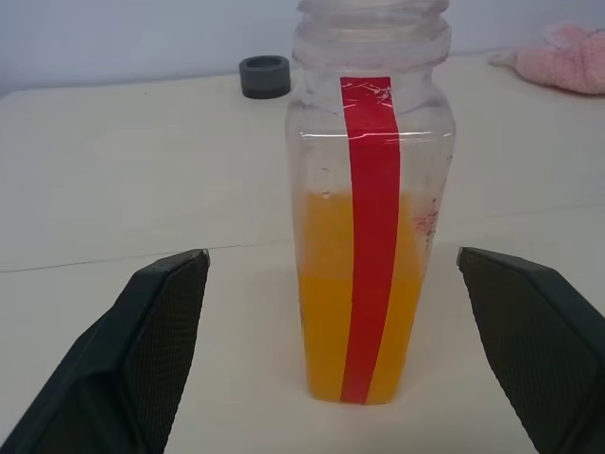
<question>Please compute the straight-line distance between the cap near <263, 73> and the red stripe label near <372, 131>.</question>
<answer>389 millimetres</answer>
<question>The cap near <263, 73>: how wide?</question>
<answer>60 millimetres</answer>
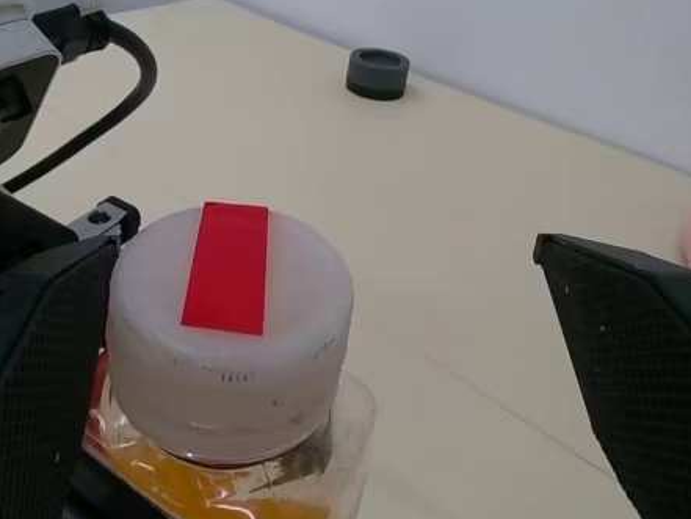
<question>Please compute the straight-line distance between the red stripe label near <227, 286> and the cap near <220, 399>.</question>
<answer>17 millimetres</answer>
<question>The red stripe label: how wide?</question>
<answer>11 millimetres</answer>
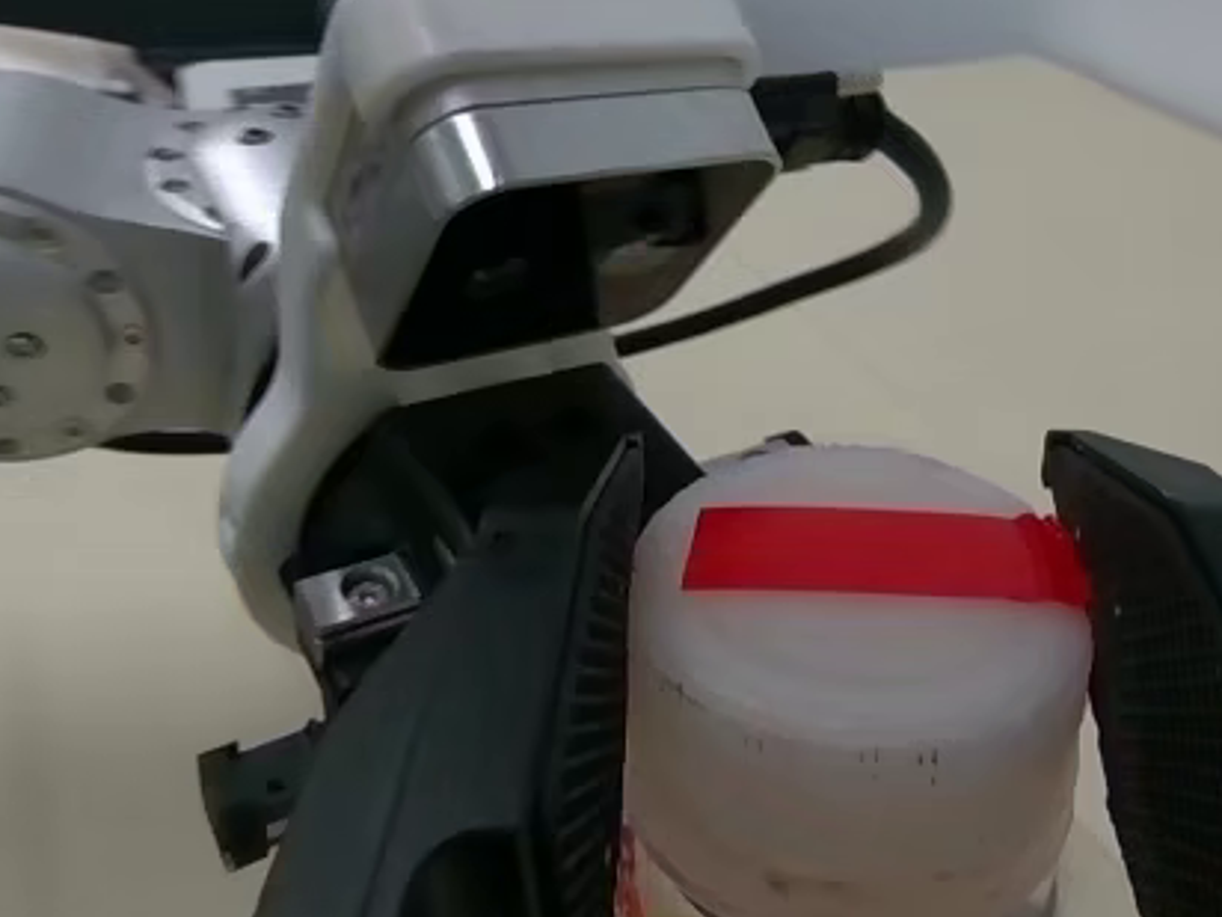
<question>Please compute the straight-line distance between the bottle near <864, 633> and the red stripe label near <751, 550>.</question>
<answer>13 millimetres</answer>
